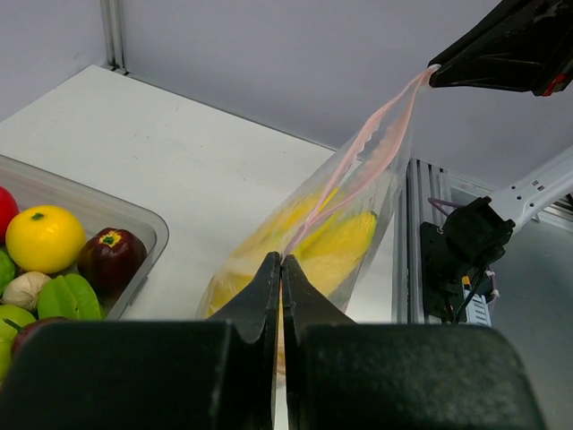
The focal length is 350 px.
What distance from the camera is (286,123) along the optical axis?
834mm

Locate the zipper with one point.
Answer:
(386, 159)

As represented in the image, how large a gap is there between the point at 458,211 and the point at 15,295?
583 millimetres

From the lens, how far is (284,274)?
11.8 cm

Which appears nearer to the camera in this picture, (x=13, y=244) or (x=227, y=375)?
(x=227, y=375)

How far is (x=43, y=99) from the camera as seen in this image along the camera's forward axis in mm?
639

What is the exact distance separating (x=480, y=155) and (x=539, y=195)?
1.110 feet

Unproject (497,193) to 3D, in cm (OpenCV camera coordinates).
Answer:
(30.7, -3.7, 50.8)

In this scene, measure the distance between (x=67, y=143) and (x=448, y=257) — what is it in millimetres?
660

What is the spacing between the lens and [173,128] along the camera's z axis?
679 millimetres

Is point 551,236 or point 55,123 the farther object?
point 551,236

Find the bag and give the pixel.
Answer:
(332,246)

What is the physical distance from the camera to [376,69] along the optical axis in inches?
27.65

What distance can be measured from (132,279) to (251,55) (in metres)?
0.559

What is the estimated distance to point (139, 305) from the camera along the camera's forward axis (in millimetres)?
441

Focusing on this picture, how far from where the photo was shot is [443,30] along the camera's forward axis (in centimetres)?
62.9

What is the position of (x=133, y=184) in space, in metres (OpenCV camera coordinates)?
(-0.250, -0.055, 0.565)

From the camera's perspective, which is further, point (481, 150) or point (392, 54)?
point (481, 150)

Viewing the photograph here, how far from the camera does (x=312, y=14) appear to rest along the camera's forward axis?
0.659 m
